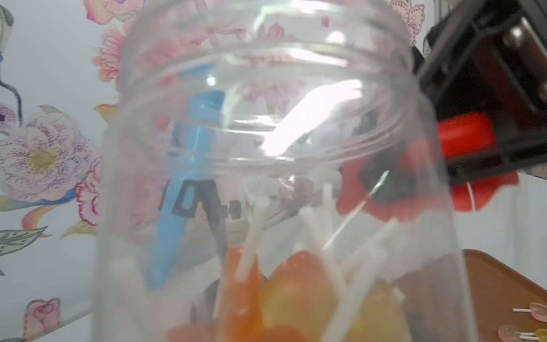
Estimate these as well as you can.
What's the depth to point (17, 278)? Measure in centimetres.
It's 54.3 centimetres away.
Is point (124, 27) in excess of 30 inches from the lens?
No
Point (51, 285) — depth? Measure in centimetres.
The depth is 56.4 centimetres.
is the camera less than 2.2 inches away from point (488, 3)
No
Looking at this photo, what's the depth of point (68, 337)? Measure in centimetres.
Somewhere near 52.5 centimetres.
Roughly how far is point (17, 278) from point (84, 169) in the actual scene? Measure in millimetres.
Around 169 millimetres.
